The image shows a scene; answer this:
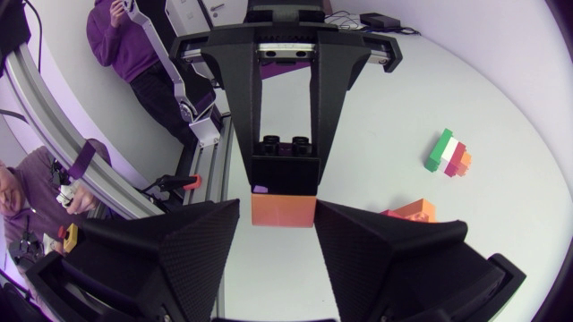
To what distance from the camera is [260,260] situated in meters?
0.282

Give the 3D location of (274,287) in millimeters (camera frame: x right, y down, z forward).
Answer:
(-7, 198, 247)

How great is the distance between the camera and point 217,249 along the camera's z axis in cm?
8.7

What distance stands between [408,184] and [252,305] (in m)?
0.313

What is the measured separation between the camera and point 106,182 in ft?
0.504

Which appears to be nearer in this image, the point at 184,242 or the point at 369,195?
the point at 184,242

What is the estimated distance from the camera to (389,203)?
11.11 inches

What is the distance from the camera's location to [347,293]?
7.2 cm

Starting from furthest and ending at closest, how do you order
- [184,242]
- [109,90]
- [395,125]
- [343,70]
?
[109,90] > [395,125] > [343,70] > [184,242]

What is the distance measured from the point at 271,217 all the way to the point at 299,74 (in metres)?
0.623

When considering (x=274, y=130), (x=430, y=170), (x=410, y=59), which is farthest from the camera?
(x=410, y=59)

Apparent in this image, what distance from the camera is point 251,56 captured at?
0.099m

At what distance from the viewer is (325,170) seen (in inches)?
14.30

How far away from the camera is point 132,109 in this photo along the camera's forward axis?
1213 millimetres

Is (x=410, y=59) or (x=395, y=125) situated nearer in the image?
(x=395, y=125)

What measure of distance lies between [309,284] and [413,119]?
389 mm

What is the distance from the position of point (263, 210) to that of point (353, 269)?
5.1cm

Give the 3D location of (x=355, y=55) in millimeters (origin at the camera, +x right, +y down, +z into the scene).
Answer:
(42, -52, 96)

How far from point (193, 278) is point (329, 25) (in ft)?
0.480

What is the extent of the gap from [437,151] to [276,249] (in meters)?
0.317

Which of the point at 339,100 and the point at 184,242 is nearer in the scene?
the point at 184,242

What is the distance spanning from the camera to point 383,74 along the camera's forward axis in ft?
1.717

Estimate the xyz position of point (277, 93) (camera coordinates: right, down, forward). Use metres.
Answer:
(-0.006, -0.172, 0.597)
